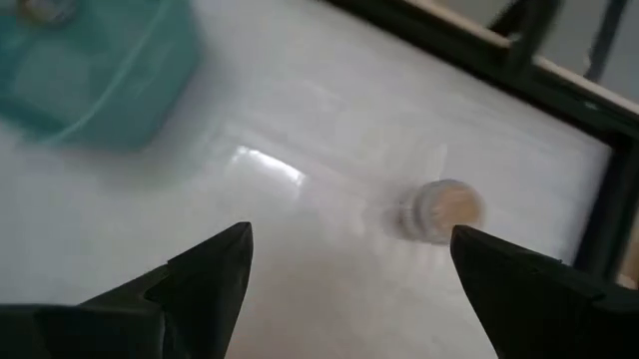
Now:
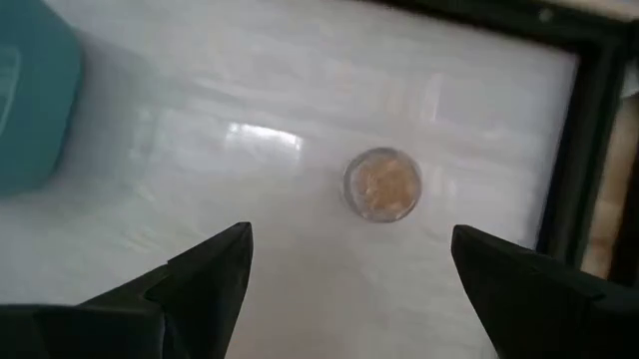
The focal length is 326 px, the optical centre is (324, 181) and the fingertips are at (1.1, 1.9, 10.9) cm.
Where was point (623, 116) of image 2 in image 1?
out of view
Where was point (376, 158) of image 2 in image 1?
[450, 185]
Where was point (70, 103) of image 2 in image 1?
[177, 87]
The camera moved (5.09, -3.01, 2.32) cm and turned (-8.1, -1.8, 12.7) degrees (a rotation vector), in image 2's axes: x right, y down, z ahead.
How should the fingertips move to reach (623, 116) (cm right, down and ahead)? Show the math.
In image 1: out of view, so can't triangulate
Estimated depth ≈ 21.7 cm
Right of the camera ≈ 20.2 cm
Down from the camera ≈ -4.4 cm
Offset = (right, down, depth) - fingertips = (20.2, -4.4, 21.7) - (1.1, 1.9, 10.9) = (19.1, -6.3, 10.8) cm
Between the fingers? no
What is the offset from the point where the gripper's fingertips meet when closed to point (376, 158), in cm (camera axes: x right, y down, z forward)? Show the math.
In image 1: (450, 185)
Lens distortion: small
With the camera's turn undone = (450, 185) rotated by (8.1, 1.8, -12.7) degrees = (456, 109)
Disparity in x = 456 - 376 = 80 px
Pixels from centre = 456 - 324 = 132 px
Depth = (focal length · move right - pixels from centre · move ahead) / disparity = (326 · 5.09 - 132 · 2.32) / 80 = (1659.34 - 306.24) / 80 = 1353.1 / 80 = 16.9 cm
Right of the camera = (x - centre x) · depth / focal length = (376 - 324) · 16.9 / 326 = 2.7 cm
Down from the camera = (y - centre y) · depth / focal length = (158 - 181) · 16.9 / 326 = -1.2 cm
Offset = (right, down, depth) - fingertips = (2.7, -1.2, 16.9) - (1.1, 1.9, 10.9) = (1.6, -3.1, 6.0) cm
Between the fingers? no
